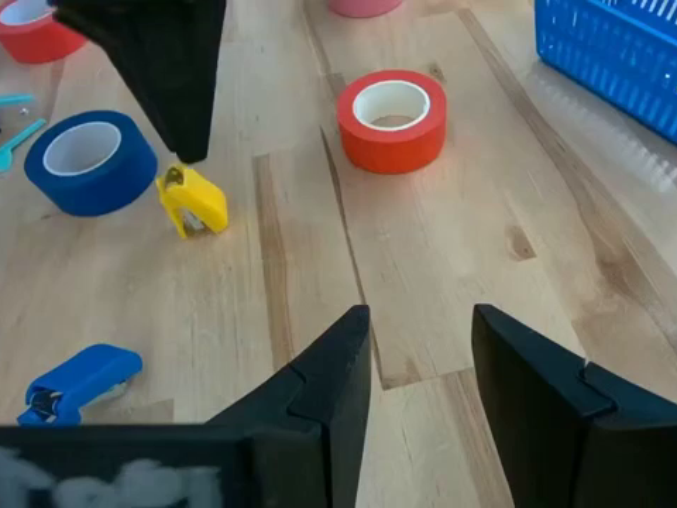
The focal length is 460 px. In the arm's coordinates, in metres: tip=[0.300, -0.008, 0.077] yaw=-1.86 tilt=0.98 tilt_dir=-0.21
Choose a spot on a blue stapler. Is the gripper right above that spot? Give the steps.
Blue stapler: at (88, 380)
Spot straight below the gripper: (439, 428)
Error right in the image ≈ -0.130 m
Error up in the image ≈ 0.011 m
Image right, in the arm's axes = (cos(yaw), sin(yaw)) = (cos(-1.86), sin(-1.86)) = (-0.285, -0.958)
Image up, in the arm's axes = (-sin(yaw), cos(yaw)) = (0.958, -0.285)
Move = error right · image right + error up · image up = -0.130 · (-0.285, -0.958) + 0.011 · (0.958, -0.285) = (0.048, 0.121) m
Goal = tip + move = (0.300, -0.008) + (0.048, 0.121) = (0.348, 0.113) m
Distance to move = √(0.048² + 0.121²) = 0.130 m
Lined up (within 0.02 m)? 0.130 ≥ 0.02, so no
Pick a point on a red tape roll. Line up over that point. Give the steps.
Red tape roll: at (398, 148)
Spot straight below the gripper: (439, 428)
Error right in the image ≈ -0.012 m
Error up in the image ≈ 0.135 m
Image right, in the arm's axes = (cos(yaw), sin(yaw)) = (cos(-1.86), sin(-1.86)) = (-0.285, -0.958)
Image up, in the arm's axes = (-sin(yaw), cos(yaw)) = (0.958, -0.285)
Move = error right · image right + error up · image up = -0.012 · (-0.285, -0.958) + 0.135 · (0.958, -0.285) = (0.133, -0.027) m
Goal = tip + move = (0.300, -0.008) + (0.133, -0.027) = (0.433, -0.035) m
Distance to move = √(0.133² + (-0.027)²) = 0.136 m
Lined up before moving (within 0.02 m)? 0.136 ≥ 0.02, so no
